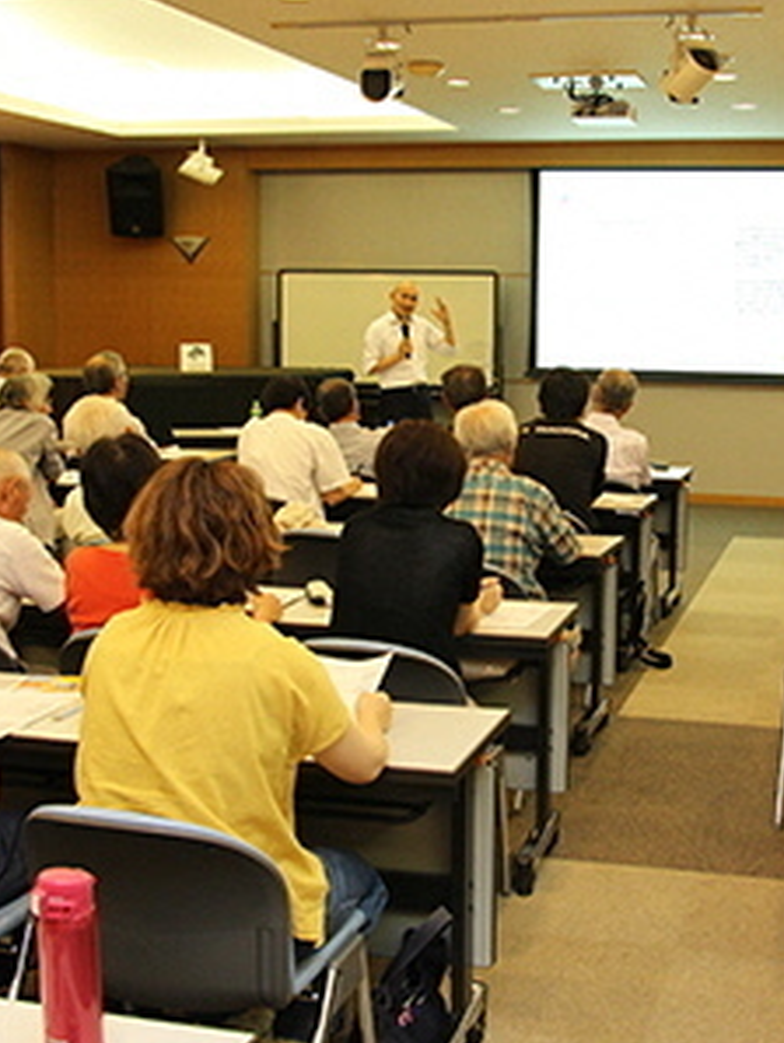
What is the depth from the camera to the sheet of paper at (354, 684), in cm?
294.9
